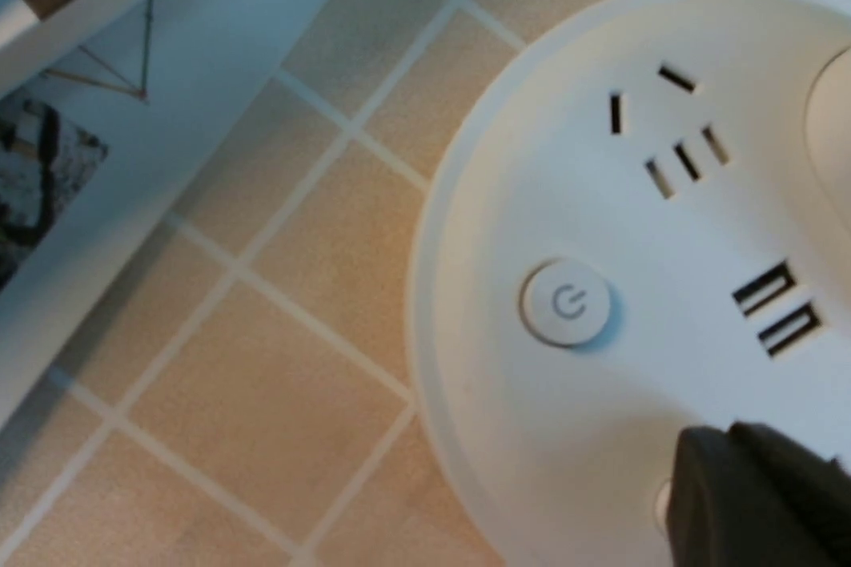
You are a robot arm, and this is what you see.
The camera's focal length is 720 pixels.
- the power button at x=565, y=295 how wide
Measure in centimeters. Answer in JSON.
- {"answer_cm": 1.5}
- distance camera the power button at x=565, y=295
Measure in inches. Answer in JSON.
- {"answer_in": 4.7}
